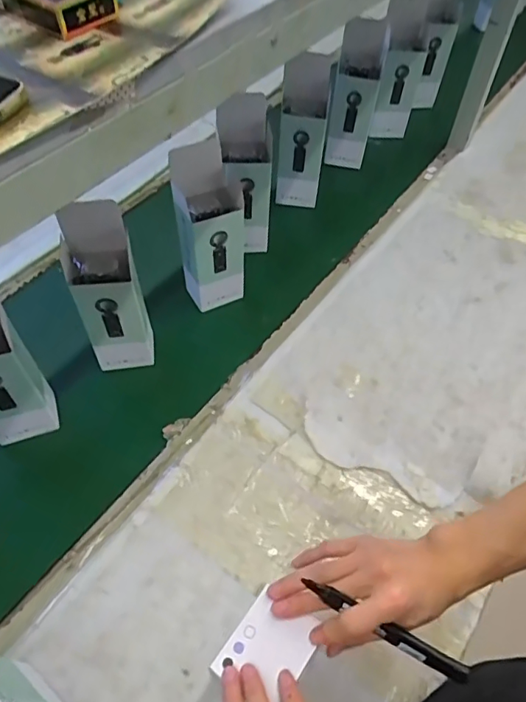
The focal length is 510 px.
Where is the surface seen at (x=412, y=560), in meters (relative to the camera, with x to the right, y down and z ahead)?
(0.128, 0.179, 0.439)

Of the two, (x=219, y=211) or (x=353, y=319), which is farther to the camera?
(x=353, y=319)

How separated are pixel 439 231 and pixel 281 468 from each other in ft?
1.858

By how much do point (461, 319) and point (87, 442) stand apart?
632 millimetres

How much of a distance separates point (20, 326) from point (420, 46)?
3.277 ft

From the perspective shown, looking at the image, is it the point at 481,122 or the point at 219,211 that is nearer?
the point at 219,211

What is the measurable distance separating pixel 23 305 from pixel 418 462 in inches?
28.35

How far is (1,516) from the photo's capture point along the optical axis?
74.0 cm

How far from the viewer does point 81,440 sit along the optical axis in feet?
2.544

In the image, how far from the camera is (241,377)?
2.585 feet

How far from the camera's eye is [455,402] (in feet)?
2.537

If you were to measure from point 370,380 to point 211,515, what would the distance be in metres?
0.311

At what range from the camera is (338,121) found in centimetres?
104.3

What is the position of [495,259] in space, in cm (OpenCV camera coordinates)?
(43.2, -16.9, 95.3)

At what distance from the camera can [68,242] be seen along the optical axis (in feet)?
2.155

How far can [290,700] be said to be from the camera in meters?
0.377

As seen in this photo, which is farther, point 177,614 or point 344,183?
point 344,183

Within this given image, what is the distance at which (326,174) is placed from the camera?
1.156m

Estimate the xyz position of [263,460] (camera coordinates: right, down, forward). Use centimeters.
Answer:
(0.1, 15.0, 70.1)

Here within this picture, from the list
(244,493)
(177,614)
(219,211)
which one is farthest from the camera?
(219,211)

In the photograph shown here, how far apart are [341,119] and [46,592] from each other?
965 millimetres

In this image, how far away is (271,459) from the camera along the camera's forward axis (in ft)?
2.306

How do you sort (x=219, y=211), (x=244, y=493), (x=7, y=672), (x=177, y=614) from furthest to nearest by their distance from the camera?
(x=219, y=211)
(x=244, y=493)
(x=177, y=614)
(x=7, y=672)
